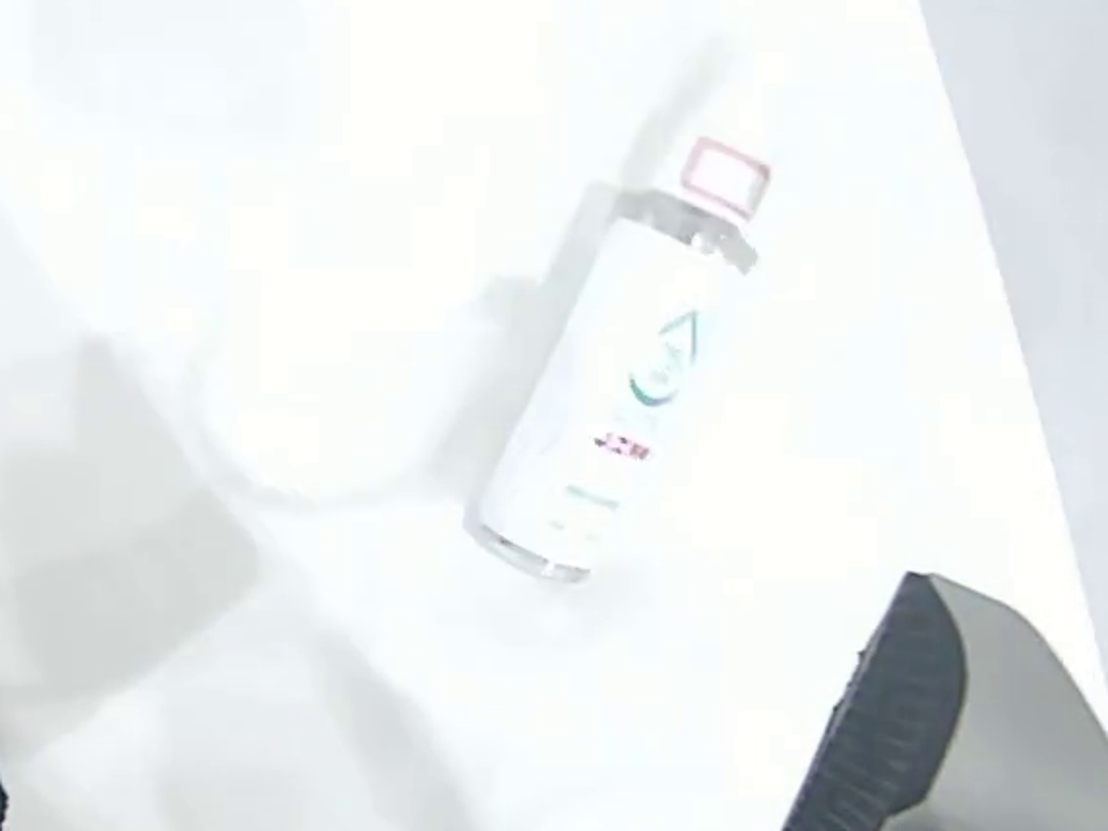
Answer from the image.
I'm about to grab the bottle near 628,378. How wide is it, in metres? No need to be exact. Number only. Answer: 0.04
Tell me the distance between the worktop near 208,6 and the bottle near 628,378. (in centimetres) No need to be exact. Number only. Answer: 14
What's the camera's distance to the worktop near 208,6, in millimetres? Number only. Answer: 231
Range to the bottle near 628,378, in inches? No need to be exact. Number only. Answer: 9
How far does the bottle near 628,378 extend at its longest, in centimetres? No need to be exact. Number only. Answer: 11
